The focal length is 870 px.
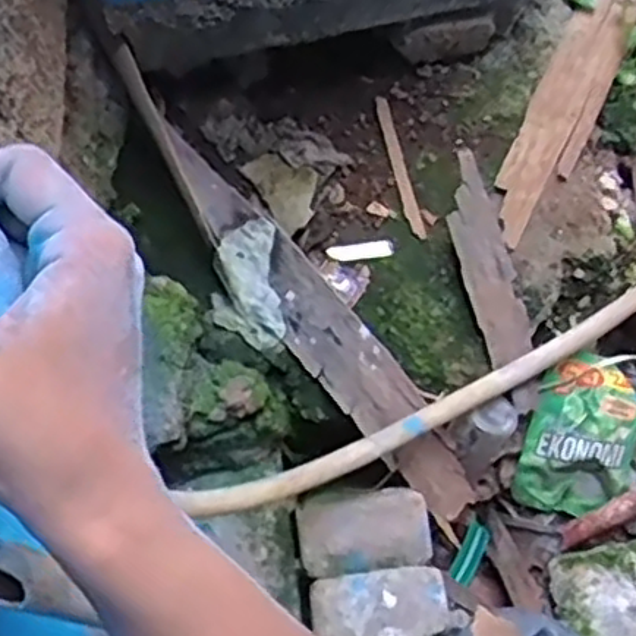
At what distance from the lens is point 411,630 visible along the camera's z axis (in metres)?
0.659

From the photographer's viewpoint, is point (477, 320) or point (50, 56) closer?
point (50, 56)

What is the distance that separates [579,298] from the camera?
2.515 feet

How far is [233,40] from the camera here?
2.394 feet

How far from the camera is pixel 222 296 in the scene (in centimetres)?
73.7

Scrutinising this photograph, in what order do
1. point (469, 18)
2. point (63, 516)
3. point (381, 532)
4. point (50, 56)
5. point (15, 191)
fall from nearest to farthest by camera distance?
1. point (63, 516)
2. point (15, 191)
3. point (50, 56)
4. point (381, 532)
5. point (469, 18)

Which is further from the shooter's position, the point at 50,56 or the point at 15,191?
the point at 50,56

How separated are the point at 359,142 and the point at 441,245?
5.07 inches

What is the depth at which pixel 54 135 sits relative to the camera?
615mm

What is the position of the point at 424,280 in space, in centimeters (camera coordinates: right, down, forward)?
(9.2, -3.2, 75.1)

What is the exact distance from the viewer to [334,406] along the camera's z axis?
0.727m

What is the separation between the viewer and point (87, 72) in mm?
725

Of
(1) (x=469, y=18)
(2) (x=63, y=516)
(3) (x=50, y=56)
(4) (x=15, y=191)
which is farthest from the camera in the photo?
(1) (x=469, y=18)

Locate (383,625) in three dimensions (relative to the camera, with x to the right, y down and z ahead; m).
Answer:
(0.049, 0.229, 0.660)

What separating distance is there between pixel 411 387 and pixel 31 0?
1.338 feet

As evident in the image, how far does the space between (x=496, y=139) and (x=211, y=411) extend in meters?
0.348

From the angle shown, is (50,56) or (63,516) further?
(50,56)

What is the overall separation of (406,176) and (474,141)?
0.233 feet

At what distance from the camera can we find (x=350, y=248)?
0.765 m

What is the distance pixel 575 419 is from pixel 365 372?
18.9 cm

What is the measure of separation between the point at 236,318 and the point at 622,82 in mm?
427

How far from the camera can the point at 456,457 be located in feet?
2.418

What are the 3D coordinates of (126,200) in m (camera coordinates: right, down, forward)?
(-0.163, -0.101, 0.755)
